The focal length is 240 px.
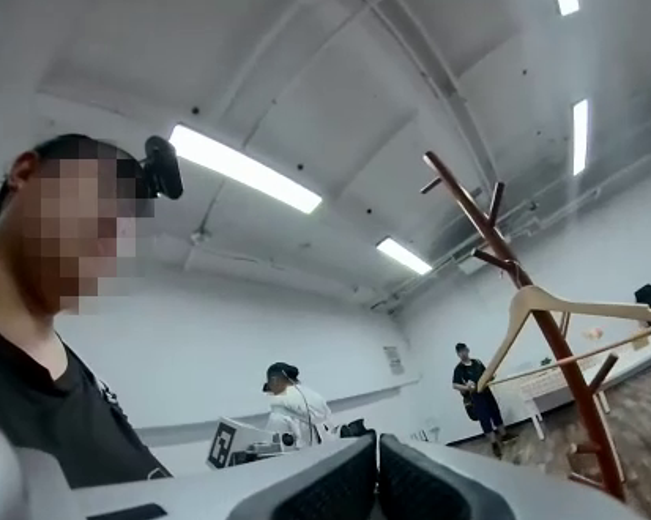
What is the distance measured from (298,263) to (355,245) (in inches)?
31.52

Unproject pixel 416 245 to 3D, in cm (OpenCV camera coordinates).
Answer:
(146.8, -28.4, 373.3)

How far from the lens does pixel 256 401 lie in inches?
81.56

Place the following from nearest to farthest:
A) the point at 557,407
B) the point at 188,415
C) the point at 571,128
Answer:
the point at 188,415
the point at 557,407
the point at 571,128

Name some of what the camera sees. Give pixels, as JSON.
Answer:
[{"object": "hanger", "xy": [587, 314]}]

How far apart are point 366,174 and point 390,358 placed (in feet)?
9.61

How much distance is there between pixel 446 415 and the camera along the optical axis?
3.28 m

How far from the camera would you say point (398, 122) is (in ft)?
7.34

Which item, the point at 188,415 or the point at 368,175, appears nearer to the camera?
the point at 188,415

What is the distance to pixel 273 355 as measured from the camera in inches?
99.47

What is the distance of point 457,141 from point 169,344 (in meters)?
3.60

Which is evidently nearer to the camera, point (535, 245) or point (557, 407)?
point (557, 407)

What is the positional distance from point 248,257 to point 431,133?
2367 millimetres

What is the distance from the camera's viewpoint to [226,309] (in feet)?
8.34

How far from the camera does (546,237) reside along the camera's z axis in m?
2.92

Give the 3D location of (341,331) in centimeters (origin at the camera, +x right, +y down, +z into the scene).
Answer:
(21.3, 105.6, 342.9)

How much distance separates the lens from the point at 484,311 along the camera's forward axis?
134.21 inches

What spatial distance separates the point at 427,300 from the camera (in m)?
4.30
